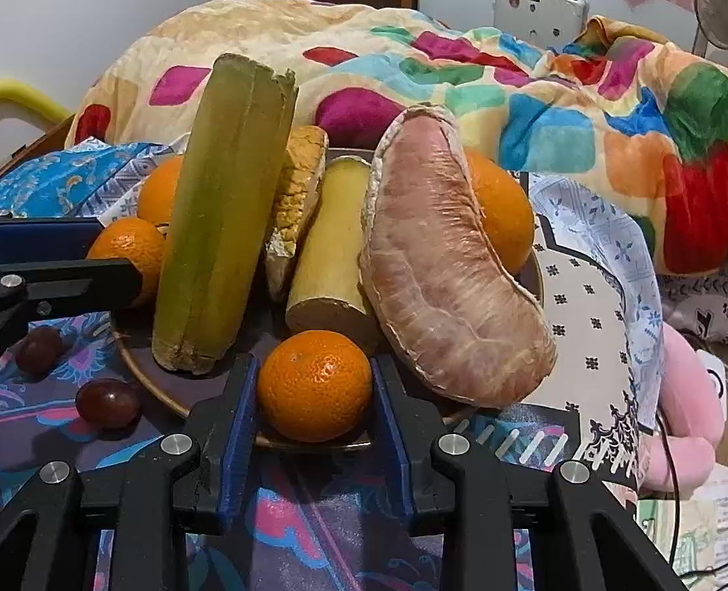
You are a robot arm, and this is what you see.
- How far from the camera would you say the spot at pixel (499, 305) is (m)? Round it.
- About 0.12 meters
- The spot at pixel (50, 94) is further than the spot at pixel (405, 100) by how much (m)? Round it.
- About 0.55 meters
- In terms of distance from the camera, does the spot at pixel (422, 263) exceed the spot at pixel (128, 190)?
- No
